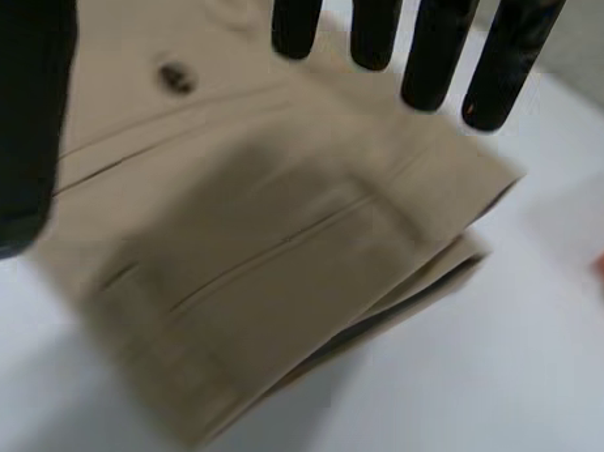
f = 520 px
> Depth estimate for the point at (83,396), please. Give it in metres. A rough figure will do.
It's 0.17 metres away.
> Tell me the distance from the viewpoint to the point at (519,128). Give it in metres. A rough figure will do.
Approximately 0.48 metres.
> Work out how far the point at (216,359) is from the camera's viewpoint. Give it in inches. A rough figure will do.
Its depth is about 8 inches.
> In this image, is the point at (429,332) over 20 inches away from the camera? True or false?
false
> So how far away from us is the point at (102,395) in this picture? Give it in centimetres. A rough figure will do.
It's roughly 18 centimetres from the lens.
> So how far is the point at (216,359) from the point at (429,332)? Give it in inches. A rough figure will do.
About 4 inches, straight-line.
